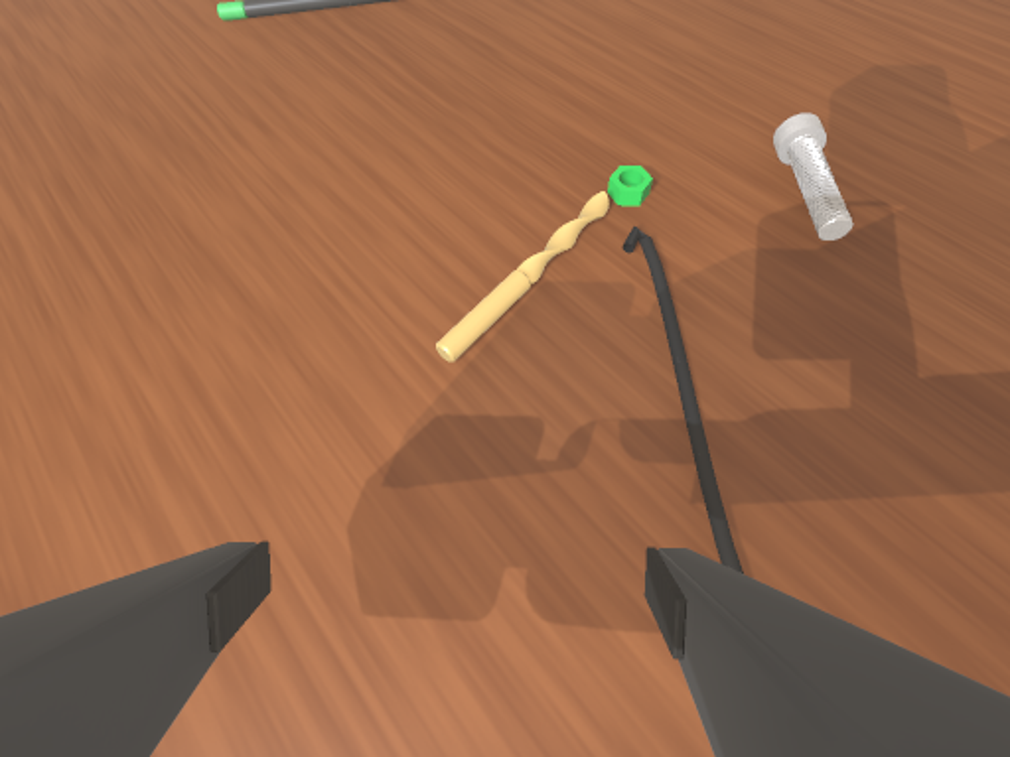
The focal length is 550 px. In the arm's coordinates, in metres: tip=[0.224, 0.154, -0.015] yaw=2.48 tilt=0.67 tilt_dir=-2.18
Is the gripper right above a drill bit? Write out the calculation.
Drill bit: pixel (517, 282)
Where the gripper would land if it went straight down: (471, 591)
Gap right in the image: about 0.011 m
Gap up in the image: about 0.090 m
Image right, in the arm's axes = (cos(yaw), sin(yaw)) = (cos(2.48), sin(2.48)) = (-0.789, 0.614)
Image up, in the arm's axes = (-sin(yaw), cos(yaw)) = (-0.614, -0.789)
Move = gap right * image right + gap up * image up = 0.011 * (-0.789, 0.614) + 0.090 * (-0.614, -0.789) = (-0.064, -0.064) m
New position = tip + move = (0.224, 0.154) + (-0.064, -0.064) = (0.160, 0.090) m
Distance to move = sqrt((-0.064)^2 + (-0.064)^2) = 0.091 m
Lined up (within 0.02 m)? 0.091 >= 0.02, so no
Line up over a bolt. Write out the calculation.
Bolt: pixel (813, 174)
Where the gripper would land if it went straight down: (471, 591)
Gap right in the image: about 0.109 m
Gap up in the image: about 0.129 m
Image right, in the arm's axes = (cos(yaw), sin(yaw)) = (cos(2.48), sin(2.48)) = (-0.789, 0.614)
Image up, in the arm's axes = (-sin(yaw), cos(yaw)) = (-0.614, -0.789)
Move = gap right * image right + gap up * image up = 0.109 * (-0.789, 0.614) + 0.129 * (-0.614, -0.789) = (-0.165, -0.035) m
New position = tip + move = (0.224, 0.154) + (-0.165, -0.035) = (0.059, 0.119) m
Distance to move = sqrt((-0.165)^2 + (-0.035)^2) = 0.169 m
Lined up to begin with (within 0.02 m)? 0.169 >= 0.02, so no
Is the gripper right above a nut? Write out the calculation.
Nut: pixel (632, 178)
Where the gripper would land if it went straight down: (471, 591)
Gap right in the image: about 0.052 m
Gap up in the image: about 0.140 m
Image right, in the arm's axes = (cos(yaw), sin(yaw)) = (cos(2.48), sin(2.48)) = (-0.789, 0.614)
Image up, in the arm's axes = (-sin(yaw), cos(yaw)) = (-0.614, -0.789)
Move = gap right * image right + gap up * image up = 0.052 * (-0.789, 0.614) + 0.140 * (-0.614, -0.789) = (-0.127, -0.079) m
New position = tip + move = (0.224, 0.154) + (-0.127, -0.079) = (0.097, 0.075) m
Distance to move = sqrt((-0.127)^2 + (-0.079)^2) = 0.150 m
Lined up (within 0.02 m)? 0.150 >= 0.02, so no
